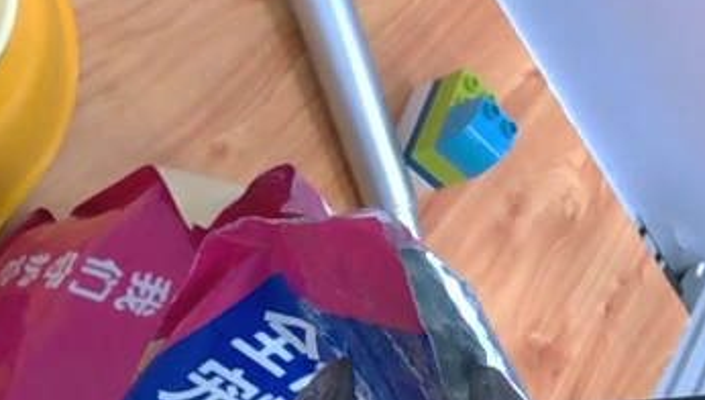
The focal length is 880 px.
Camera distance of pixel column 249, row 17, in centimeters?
Approximately 50.6cm

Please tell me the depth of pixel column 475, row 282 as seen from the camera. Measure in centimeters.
Approximately 57.6cm

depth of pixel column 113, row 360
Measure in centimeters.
Approximately 28.0cm

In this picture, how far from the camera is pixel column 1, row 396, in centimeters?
Approximately 28.3cm

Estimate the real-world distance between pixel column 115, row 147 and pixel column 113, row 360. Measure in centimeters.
Approximately 18.2cm

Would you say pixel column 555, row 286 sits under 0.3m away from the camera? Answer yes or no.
No

